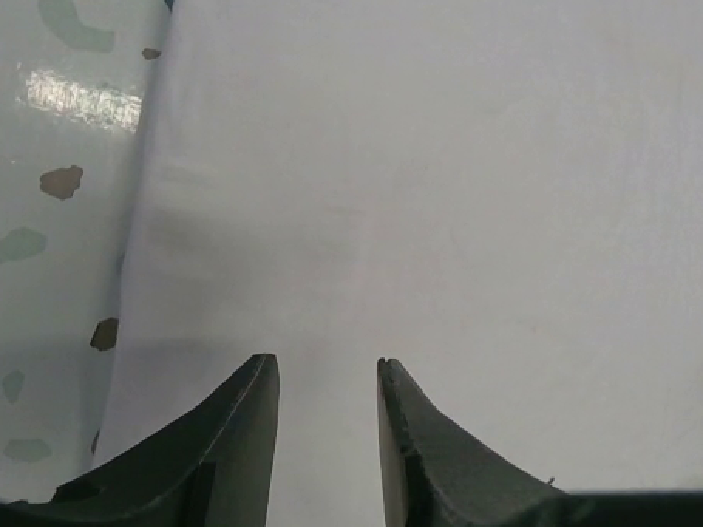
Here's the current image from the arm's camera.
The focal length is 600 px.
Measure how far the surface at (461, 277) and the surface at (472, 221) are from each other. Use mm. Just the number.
23
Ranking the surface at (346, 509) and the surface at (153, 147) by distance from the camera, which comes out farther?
surface at (346, 509)
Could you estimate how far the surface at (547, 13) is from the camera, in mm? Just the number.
252
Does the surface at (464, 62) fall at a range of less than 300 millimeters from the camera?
yes
